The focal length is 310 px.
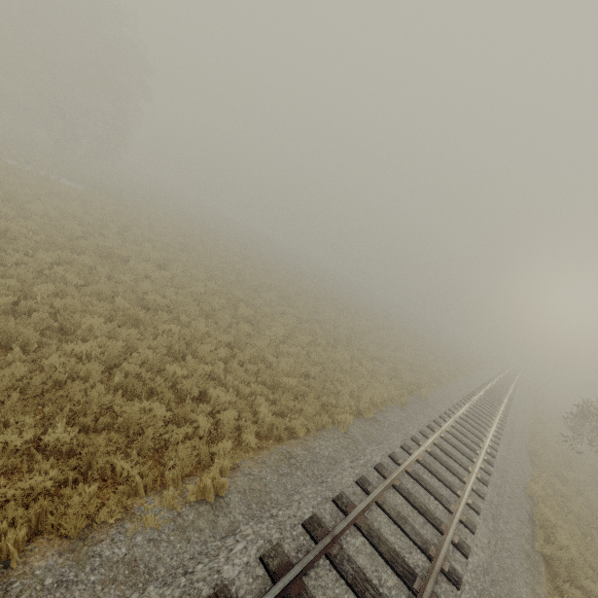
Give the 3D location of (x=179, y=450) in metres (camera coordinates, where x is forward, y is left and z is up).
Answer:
(5.94, 2.28, -2.89)

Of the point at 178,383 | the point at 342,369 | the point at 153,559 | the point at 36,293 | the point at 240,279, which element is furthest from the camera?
the point at 240,279

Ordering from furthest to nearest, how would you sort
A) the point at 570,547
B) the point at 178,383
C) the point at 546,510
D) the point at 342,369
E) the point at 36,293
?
the point at 342,369 > the point at 546,510 > the point at 570,547 > the point at 36,293 > the point at 178,383

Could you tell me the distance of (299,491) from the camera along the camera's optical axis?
6326mm

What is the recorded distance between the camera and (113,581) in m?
3.70

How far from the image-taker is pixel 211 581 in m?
4.05

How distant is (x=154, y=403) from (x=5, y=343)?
11.2 feet

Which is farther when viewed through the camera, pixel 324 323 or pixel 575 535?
pixel 324 323

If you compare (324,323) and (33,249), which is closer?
(33,249)

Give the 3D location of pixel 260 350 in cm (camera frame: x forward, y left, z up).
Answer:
(1178, 147, -195)

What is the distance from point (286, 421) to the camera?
28.5 ft

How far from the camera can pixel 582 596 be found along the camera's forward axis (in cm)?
782

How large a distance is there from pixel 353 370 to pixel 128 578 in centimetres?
1327

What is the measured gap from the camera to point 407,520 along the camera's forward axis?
680 centimetres

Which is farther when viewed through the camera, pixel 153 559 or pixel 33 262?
pixel 33 262

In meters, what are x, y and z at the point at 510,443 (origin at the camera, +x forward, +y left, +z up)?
(15.96, -10.81, -7.43)

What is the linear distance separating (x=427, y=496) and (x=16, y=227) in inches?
629

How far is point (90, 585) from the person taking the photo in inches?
141

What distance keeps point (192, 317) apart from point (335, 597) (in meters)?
9.49

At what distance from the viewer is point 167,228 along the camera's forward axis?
82.2ft

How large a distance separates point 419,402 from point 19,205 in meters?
20.4
